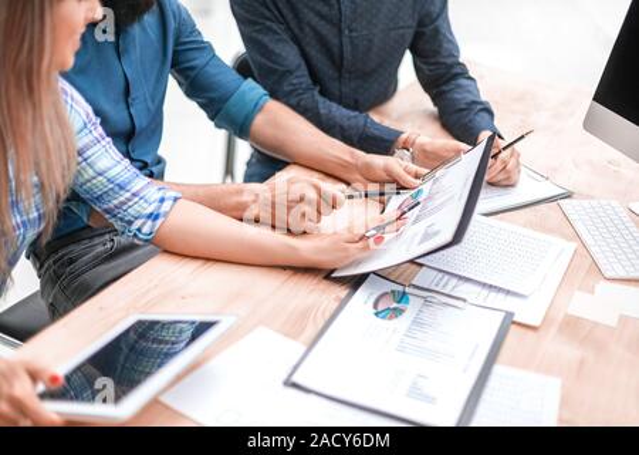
Operator: I'd like the distance from the camera to the tablet computer. (in feet) Answer in JSON.
Robot: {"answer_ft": 4.3}
Operator: For this image, determine the depth of the pen at 377,194. (in feet) Answer in JSON.
Robot: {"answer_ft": 5.8}
Operator: Depth of the clipboard at 386,414 from the viewer, in feet? Answer in JSON.
Robot: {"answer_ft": 4.2}
